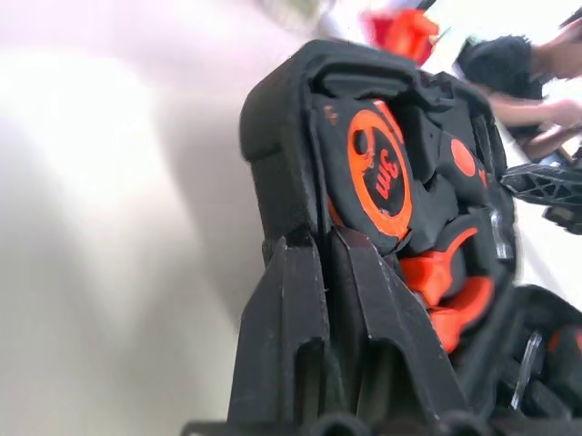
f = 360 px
(1) Which is at a greater distance from the camera, the tape measure at x=377, y=173 or the spot at pixel x=263, y=353?
Solution: tape measure at x=377, y=173
(2) Checking: how far is the spot at pixel x=281, y=308 from the tape measure at x=377, y=173 in cm? Round it. Number only.
Solution: 7
(3) Depth estimate for the spot at pixel x=396, y=124, please. (in cm) Round it. Number only.
Solution: 15
(4) Tell me: the spot at pixel x=279, y=128 or the spot at pixel x=432, y=307, which is nearer the camera?
Solution: spot at pixel x=279, y=128
(5) Please report the distance between the lens and the spot at pixel x=341, y=176. (in cm) Round it. Number only.
Solution: 10
(6) how far away is the spot at pixel x=432, y=307 from the spot at pixel x=279, y=128
(in cm) Round it. Number only.
Solution: 9
